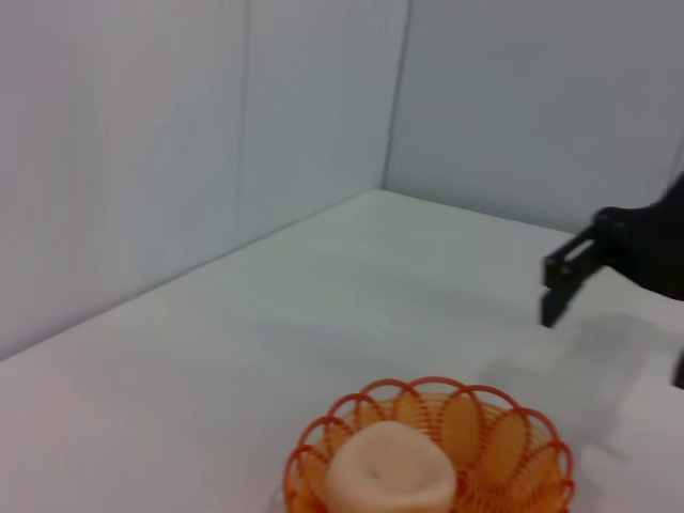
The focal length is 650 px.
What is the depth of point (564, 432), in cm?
46.4
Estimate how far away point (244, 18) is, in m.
0.606
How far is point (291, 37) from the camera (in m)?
0.682
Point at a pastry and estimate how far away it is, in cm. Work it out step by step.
Location: (389, 470)
Edge pixels: (329, 467), (452, 467)
Span in pixels = 452 − 329 = 123 px
Physical span ≈ 6.1 cm
Depth = focal length × physical span / span in pixels = 650 × 6.1 / 123 = 32.2 cm
